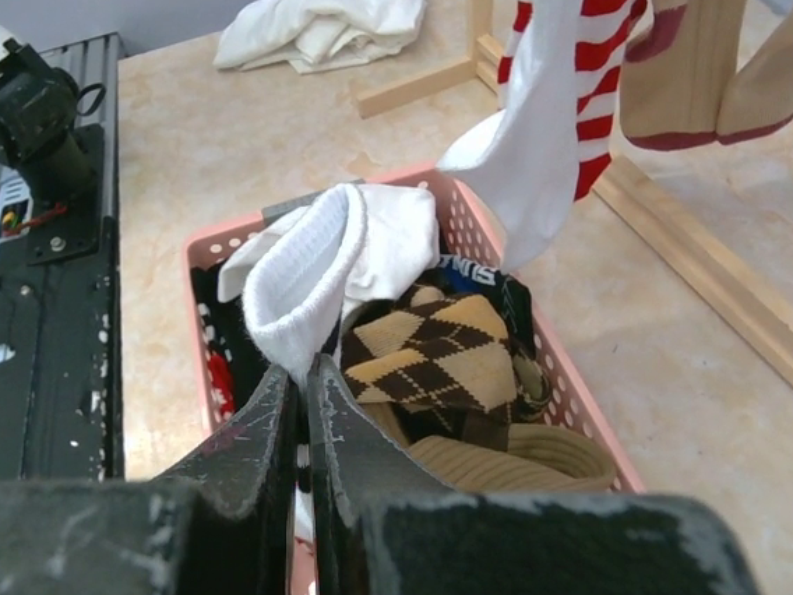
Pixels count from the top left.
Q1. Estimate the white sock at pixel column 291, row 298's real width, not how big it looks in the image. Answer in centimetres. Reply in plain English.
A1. Width-wise, the white sock at pixel column 291, row 298 comes in at 2.2 cm.

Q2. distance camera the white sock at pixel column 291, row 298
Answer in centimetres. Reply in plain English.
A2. The white sock at pixel column 291, row 298 sits 13.9 cm from the camera.

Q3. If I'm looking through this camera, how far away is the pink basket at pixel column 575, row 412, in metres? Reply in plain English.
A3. The camera is separated from the pink basket at pixel column 575, row 412 by 0.331 m.

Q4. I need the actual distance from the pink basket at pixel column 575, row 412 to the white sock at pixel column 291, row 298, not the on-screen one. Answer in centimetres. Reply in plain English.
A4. A string stretched from the pink basket at pixel column 575, row 412 to the white sock at pixel column 291, row 298 would measure 25.1 cm.

